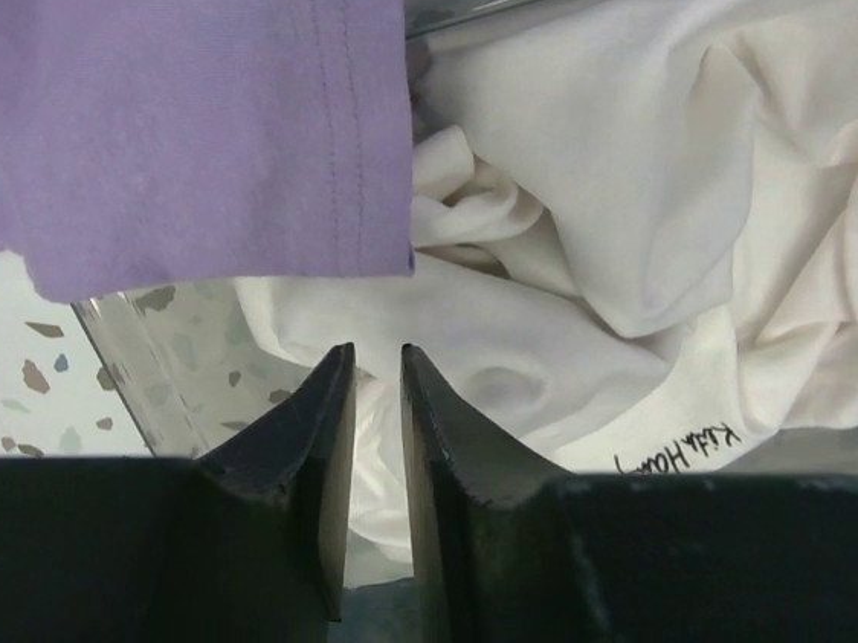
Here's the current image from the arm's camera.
| the cloth seen at 133,96 axial distance ahead of gripper | 5 centimetres |
| side offset from the gripper to the cloth seen at 133,96 | Left by 6 centimetres |
